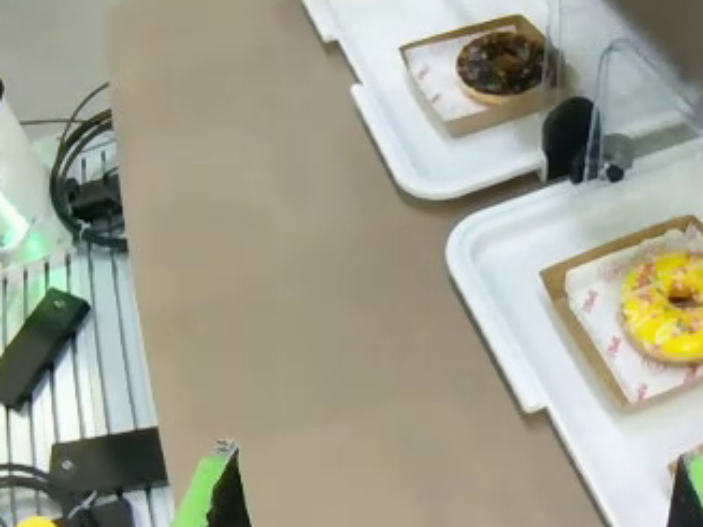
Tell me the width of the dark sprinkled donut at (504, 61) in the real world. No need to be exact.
85 millimeters
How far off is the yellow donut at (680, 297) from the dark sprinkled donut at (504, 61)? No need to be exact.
318 millimeters
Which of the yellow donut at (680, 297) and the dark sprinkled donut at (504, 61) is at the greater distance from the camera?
the dark sprinkled donut
